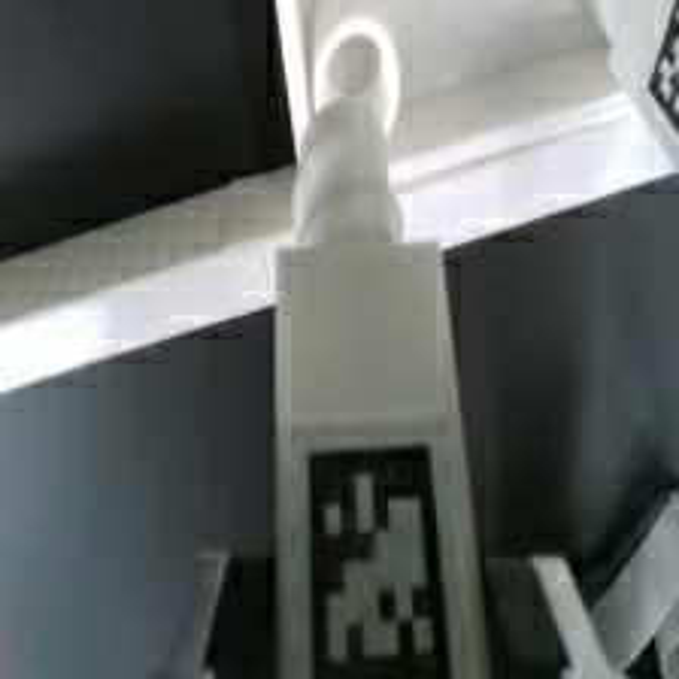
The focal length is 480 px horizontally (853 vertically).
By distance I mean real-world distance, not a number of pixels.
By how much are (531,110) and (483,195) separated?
0.085ft

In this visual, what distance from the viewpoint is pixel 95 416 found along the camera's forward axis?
270 mm

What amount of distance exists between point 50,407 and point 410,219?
20.6 cm

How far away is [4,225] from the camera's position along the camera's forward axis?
0.724 ft

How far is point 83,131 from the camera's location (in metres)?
0.208

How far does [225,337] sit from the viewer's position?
25.6 centimetres

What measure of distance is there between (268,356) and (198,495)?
80mm

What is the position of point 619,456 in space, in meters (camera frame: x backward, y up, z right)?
(-0.321, -0.046, 0.184)

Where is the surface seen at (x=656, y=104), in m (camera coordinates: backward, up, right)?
(-0.163, 0.044, 0.106)

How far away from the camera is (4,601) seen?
1.062ft

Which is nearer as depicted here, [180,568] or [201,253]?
[201,253]

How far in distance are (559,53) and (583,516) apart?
211mm

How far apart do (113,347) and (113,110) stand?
2.27 inches

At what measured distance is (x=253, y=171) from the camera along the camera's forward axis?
22.1 centimetres

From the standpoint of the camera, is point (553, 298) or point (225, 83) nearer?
point (225, 83)

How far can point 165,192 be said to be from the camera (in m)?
0.222

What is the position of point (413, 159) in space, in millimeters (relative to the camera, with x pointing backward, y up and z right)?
(-193, 40, 28)

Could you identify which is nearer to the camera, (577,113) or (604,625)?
(577,113)

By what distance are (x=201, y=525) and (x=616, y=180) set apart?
0.258 m

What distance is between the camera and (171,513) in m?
0.305

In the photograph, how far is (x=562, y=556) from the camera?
1.182 ft

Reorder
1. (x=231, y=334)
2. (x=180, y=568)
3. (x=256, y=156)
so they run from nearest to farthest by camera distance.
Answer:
1. (x=256, y=156)
2. (x=231, y=334)
3. (x=180, y=568)

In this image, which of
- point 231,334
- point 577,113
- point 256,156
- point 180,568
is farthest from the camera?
point 180,568
